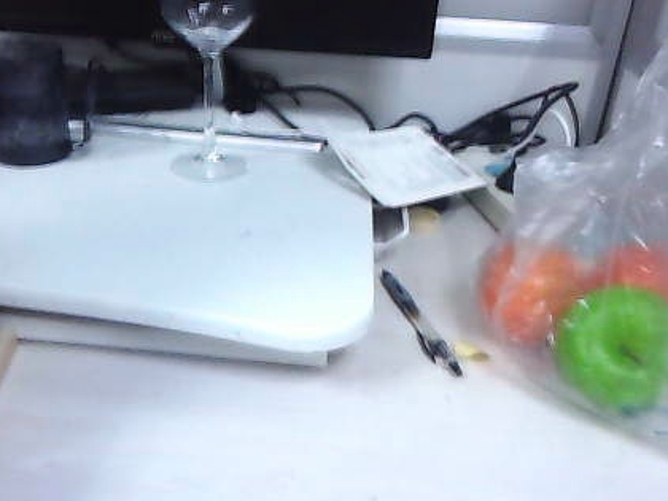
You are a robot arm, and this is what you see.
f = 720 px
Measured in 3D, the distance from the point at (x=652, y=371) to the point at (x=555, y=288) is 78 mm.
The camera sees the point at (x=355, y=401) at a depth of 482 mm.
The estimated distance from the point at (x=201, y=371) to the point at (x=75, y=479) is 118 mm.
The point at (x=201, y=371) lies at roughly 494 mm from the camera.
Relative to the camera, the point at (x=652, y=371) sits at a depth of 447 mm.
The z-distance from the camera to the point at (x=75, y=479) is 400 mm.
